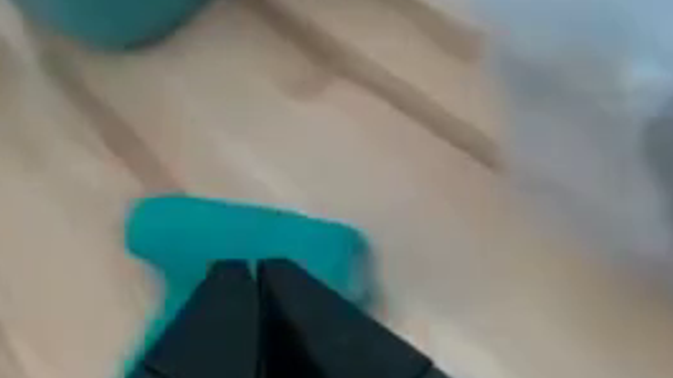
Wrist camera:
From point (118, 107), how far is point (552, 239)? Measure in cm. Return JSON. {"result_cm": 23.4}
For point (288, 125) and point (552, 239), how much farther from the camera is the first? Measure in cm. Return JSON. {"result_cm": 6.2}
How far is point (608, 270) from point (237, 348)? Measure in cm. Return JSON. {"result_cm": 28.2}
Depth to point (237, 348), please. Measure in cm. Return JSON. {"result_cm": 7.7}
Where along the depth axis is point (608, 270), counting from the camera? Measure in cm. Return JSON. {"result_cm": 33.5}
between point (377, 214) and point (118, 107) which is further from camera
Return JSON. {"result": "point (118, 107)"}
